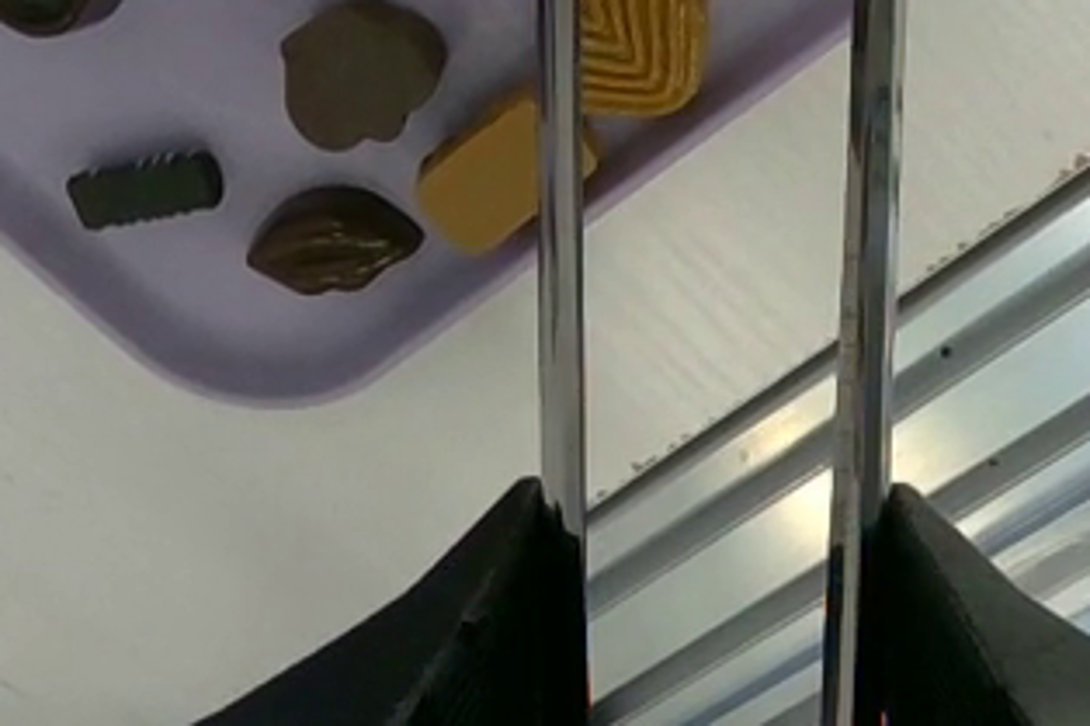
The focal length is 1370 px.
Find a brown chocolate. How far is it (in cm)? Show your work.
Position in the image: (334, 237)
Opposite edges: (291, 286), (380, 197)
Apparent span = sqrt((380 - 291)^2 + (286 - 197)^2) = 126 px
True span ≈ 2.4 cm
Depth = focal length * true span / apparent span = 1370 * 2.4 / 126 = 26.1 cm
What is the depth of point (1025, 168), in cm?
25.9
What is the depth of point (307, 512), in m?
0.301
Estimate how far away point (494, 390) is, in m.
0.285
